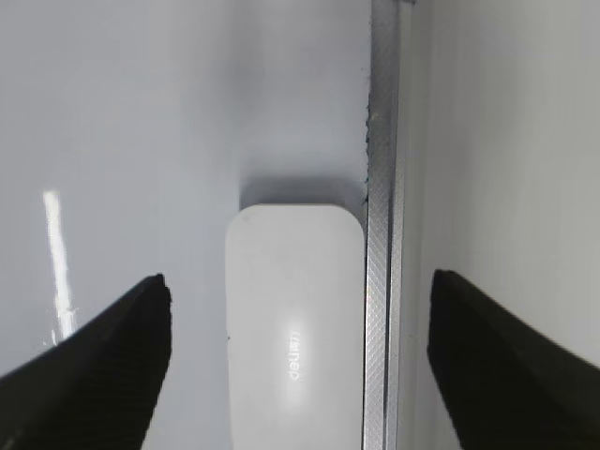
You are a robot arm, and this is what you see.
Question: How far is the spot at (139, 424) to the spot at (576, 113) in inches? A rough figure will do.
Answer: 8 in.

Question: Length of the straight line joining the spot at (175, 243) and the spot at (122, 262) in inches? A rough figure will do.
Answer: 1 in.

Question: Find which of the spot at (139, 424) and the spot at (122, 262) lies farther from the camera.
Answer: The spot at (122, 262).

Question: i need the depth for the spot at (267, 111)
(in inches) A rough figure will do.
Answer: 8 in.

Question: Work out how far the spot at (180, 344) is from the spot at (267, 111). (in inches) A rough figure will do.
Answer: 5 in.

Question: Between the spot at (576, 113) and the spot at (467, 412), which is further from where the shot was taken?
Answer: The spot at (576, 113).

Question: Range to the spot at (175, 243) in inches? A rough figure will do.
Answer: 9 in.

